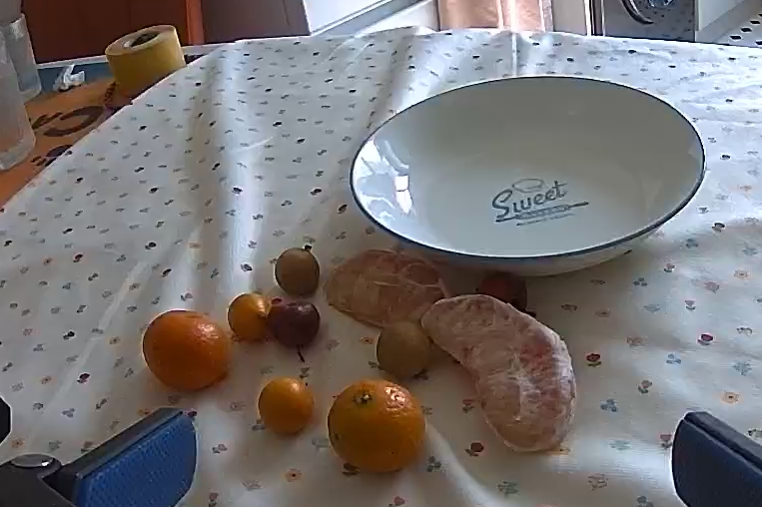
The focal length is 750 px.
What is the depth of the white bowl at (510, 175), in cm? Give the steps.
True size: about 20.2 cm
Opposite edges: (352, 175), (702, 175)
Apparent size = 702 - 352 = 350 px
Distance from the camera = focal length * true size / apparent size = 750 * 20.2 / 350 = 43.3 cm
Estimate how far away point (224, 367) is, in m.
0.357
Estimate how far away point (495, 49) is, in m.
0.665
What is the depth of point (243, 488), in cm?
30.4
